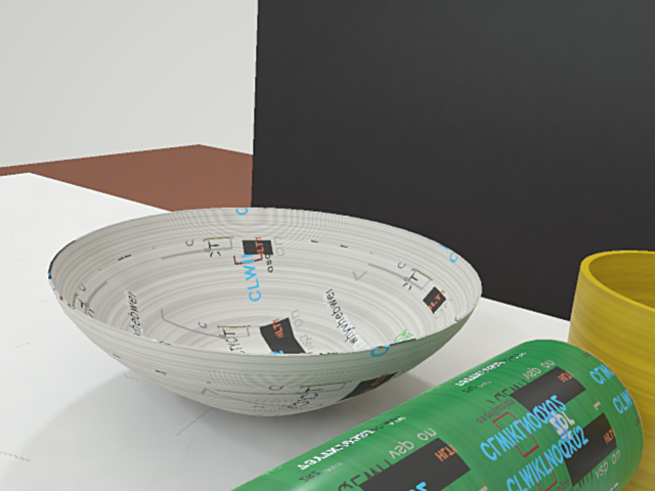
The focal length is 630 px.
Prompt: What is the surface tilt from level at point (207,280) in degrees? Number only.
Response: 41

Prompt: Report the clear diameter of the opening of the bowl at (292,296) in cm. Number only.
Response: 16.7

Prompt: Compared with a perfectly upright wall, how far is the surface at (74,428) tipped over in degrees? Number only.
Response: 90

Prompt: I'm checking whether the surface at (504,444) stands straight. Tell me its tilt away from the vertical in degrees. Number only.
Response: 63

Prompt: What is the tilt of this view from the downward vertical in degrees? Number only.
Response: 73

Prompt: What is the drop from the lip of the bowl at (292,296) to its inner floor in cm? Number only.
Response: 5.1

